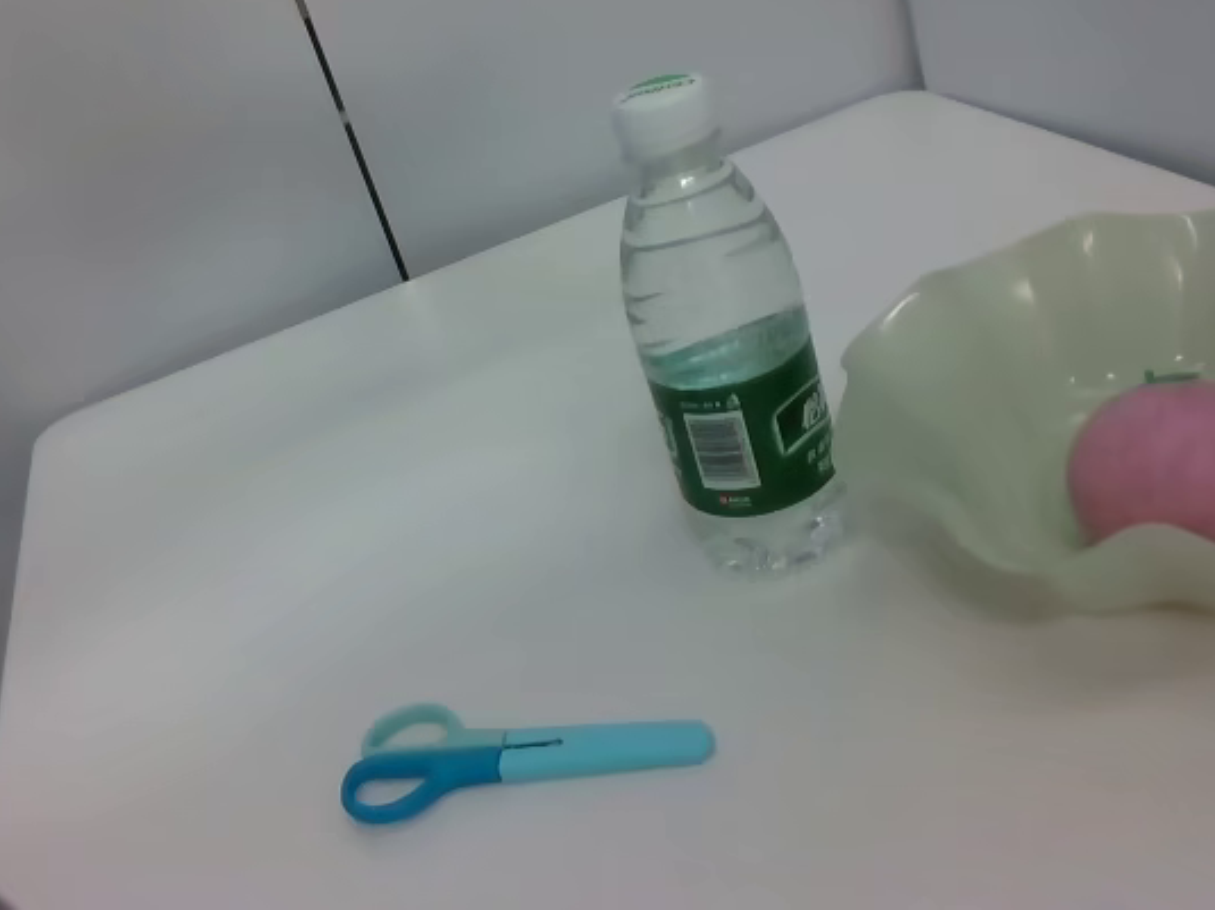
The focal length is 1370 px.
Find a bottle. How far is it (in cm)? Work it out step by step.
Location: (725, 368)
Endpoints: (650, 79), (790, 568)
Span in the image = √((790 − 650)² + (568 − 79)²) = 509 px
Physical span ≈ 17.9 cm
Depth = focal length × physical span ÷ span in the image = 1370 × 17.9 ÷ 509 = 48.2 cm
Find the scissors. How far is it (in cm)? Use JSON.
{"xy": [521, 756], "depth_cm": 44.2}
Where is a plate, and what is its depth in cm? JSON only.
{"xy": [975, 436], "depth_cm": 50.9}
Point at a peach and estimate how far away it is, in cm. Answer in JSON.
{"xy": [1168, 464], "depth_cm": 40.5}
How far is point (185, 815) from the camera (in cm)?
47.5
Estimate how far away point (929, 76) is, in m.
0.884
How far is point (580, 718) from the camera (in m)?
0.459
